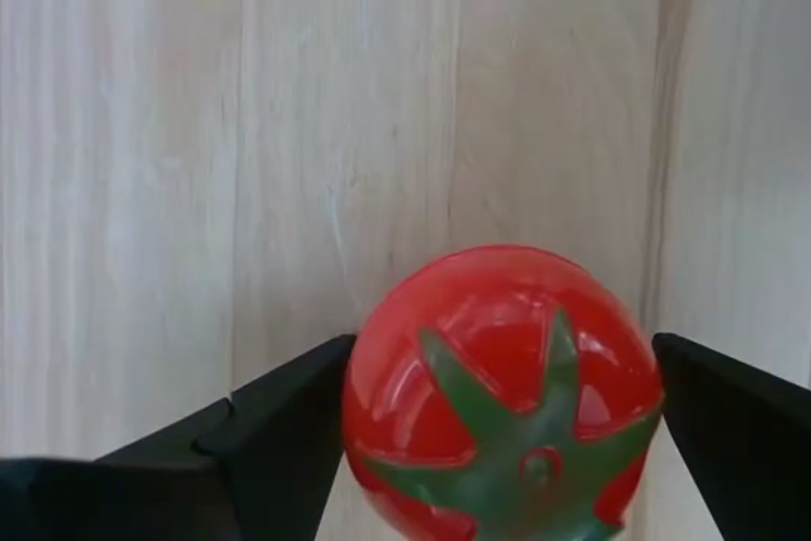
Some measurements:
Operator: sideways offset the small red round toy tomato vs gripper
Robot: Something like 0.4 cm left.
